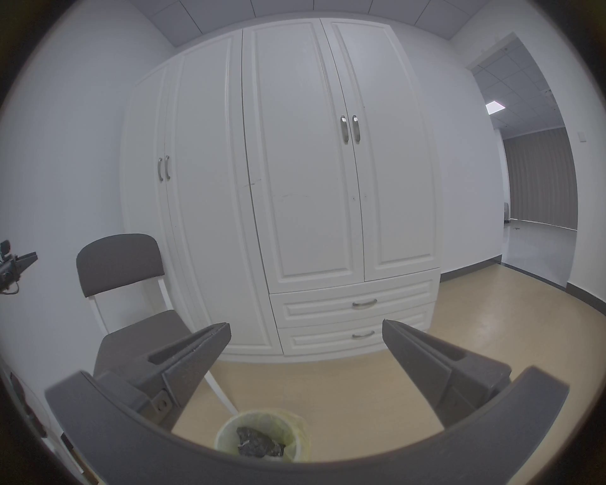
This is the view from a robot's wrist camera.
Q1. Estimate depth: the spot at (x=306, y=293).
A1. The spot at (x=306, y=293) has a depth from the camera of 654 mm.

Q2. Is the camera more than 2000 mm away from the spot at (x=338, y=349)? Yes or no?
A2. No.

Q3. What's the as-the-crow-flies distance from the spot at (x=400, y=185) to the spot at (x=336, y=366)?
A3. The segment joining the spot at (x=400, y=185) and the spot at (x=336, y=366) has a length of 887 mm.

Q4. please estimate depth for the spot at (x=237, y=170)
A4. From the look of it, the spot at (x=237, y=170) is 562 mm from the camera.

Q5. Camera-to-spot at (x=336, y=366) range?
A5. The distance from the camera to the spot at (x=336, y=366) is 699 mm.

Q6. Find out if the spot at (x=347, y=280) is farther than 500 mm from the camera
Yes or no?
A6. Yes.

